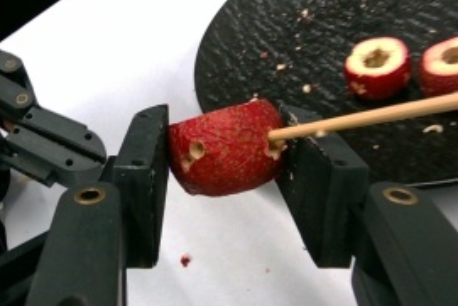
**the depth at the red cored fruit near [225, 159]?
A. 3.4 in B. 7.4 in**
A.

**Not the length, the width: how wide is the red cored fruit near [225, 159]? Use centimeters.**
2.4 cm

